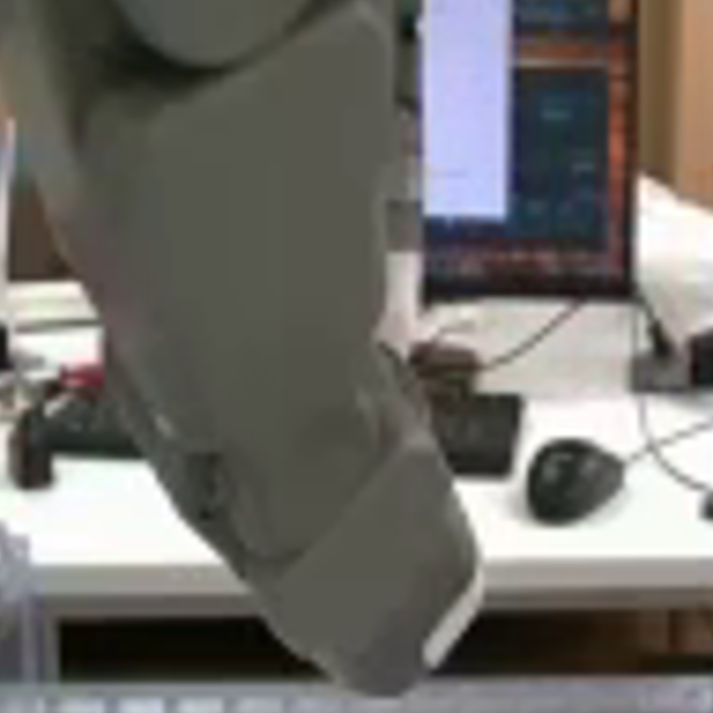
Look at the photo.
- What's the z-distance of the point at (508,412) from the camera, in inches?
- About 37.1 inches.
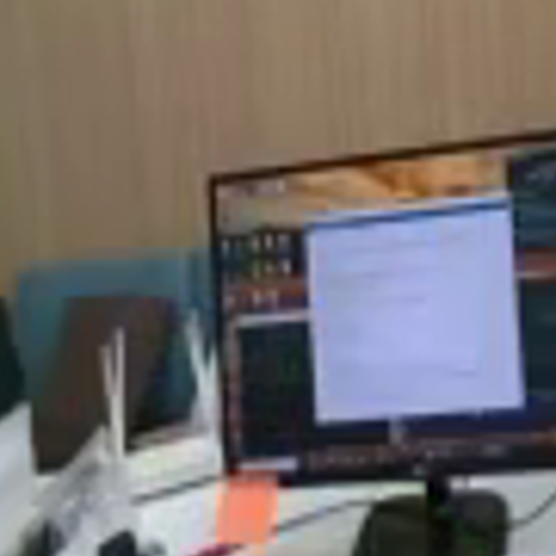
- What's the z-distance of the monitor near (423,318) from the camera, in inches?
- About 42.1 inches.
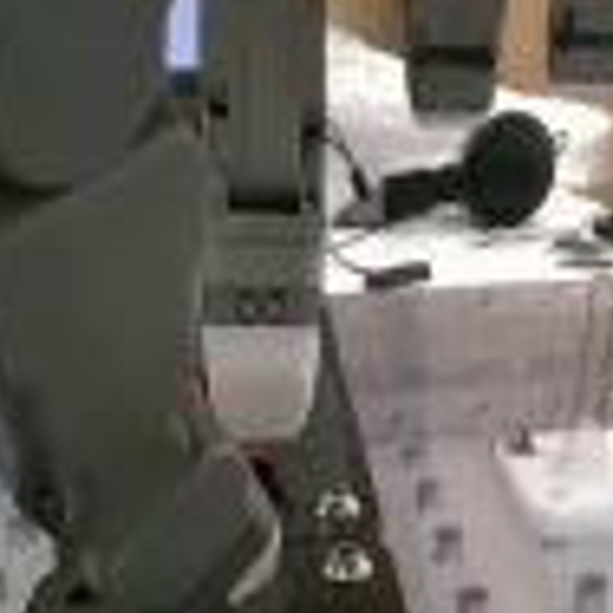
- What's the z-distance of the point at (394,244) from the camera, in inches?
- About 37.2 inches.
